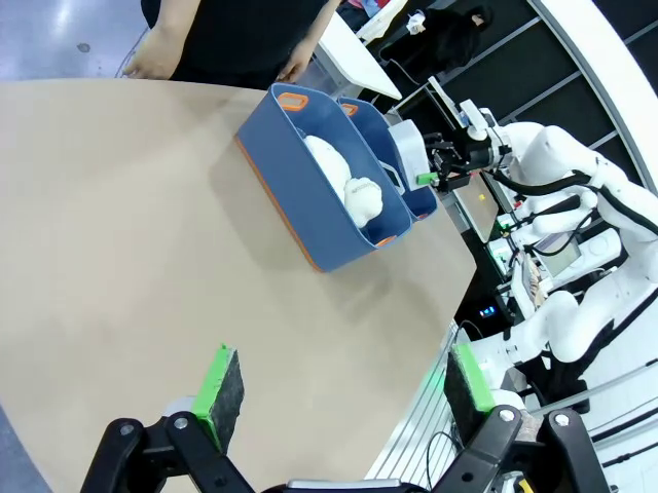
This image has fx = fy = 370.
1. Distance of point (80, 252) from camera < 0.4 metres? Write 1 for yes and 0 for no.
1
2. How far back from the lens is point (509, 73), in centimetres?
Looks like 377.9 centimetres.
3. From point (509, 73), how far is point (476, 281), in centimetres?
~324.7 centimetres
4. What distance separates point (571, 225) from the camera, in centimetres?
Its depth is about 172.8 centimetres.
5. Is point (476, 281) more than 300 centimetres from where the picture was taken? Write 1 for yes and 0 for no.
0
